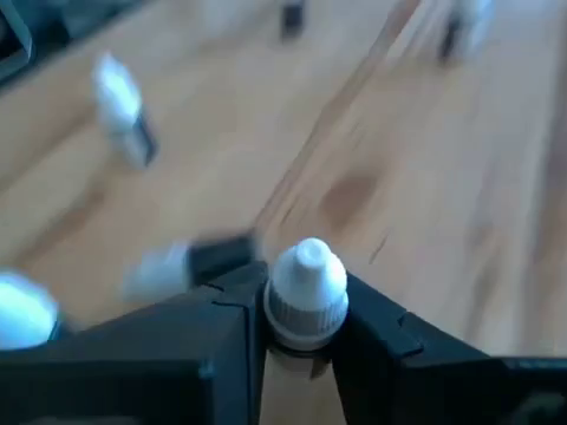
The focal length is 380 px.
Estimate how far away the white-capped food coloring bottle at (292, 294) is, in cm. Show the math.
Actual size ~ 1.8 cm
Opposite edges: (264, 294), (346, 294)
Size in the image = 346 - 264 = 82 px
Distance = focal length * actual size / size in the image = 380 * 1.8 / 82 = 8.3 cm
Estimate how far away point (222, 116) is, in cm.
21.7
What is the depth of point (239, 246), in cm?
13.5
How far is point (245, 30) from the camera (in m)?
0.294
